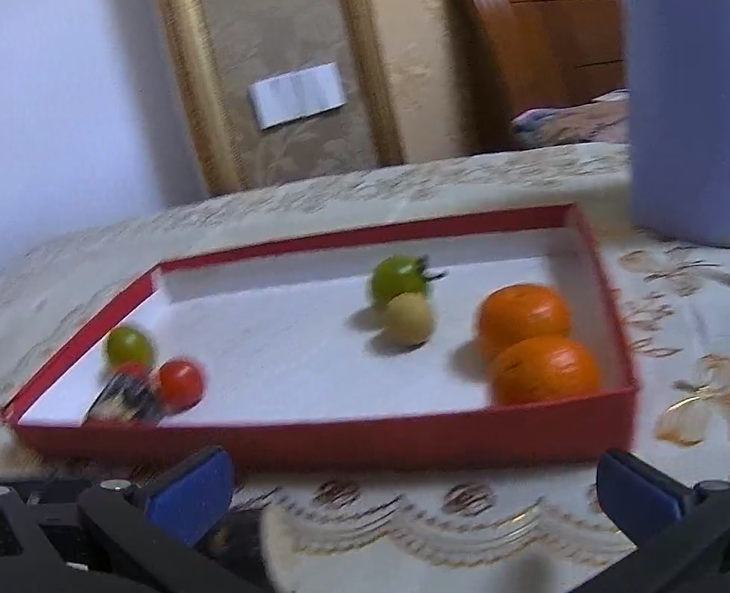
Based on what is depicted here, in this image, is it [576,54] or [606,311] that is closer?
[606,311]

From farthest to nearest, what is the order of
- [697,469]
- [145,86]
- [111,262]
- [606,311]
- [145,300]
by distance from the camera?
1. [145,86]
2. [111,262]
3. [145,300]
4. [606,311]
5. [697,469]

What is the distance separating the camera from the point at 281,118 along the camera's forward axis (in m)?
1.036

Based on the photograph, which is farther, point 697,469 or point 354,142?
point 354,142

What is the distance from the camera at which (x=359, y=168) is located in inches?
45.19

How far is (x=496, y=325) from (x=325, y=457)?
9.6 cm

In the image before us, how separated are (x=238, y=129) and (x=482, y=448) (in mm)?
942

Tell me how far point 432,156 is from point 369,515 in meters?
1.140

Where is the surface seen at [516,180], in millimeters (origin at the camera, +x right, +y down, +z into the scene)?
(147, -115, 524)

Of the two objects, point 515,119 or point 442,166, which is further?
point 515,119

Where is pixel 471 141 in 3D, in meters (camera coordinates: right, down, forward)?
(0.251, -0.375, 1.288)

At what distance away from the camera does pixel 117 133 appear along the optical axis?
0.992 metres

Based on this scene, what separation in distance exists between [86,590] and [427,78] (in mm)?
1271

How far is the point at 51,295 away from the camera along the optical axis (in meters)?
0.564

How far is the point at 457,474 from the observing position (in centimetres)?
20.5

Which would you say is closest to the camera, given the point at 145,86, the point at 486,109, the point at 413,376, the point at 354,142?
the point at 413,376

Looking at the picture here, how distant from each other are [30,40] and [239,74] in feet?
1.453

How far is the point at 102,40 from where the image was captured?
92.1cm

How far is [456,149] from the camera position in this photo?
50.23 inches

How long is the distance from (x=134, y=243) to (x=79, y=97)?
0.496 meters

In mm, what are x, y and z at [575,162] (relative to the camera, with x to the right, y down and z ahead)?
(220, -144, 547)

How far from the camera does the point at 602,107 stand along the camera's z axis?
1113mm

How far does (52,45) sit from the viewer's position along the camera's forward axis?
2.880ft
